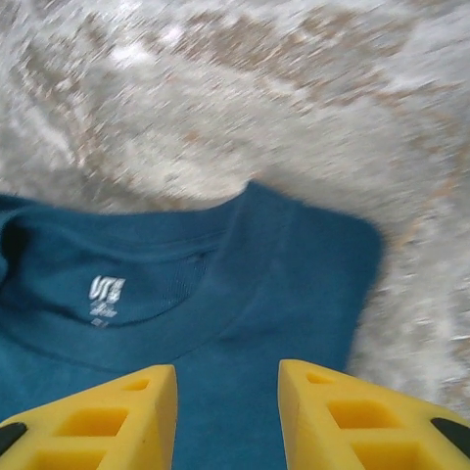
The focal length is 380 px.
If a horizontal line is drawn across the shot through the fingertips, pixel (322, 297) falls above it.
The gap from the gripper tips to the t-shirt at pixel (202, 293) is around 8 centimetres.
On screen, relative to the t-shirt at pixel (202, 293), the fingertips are lower.
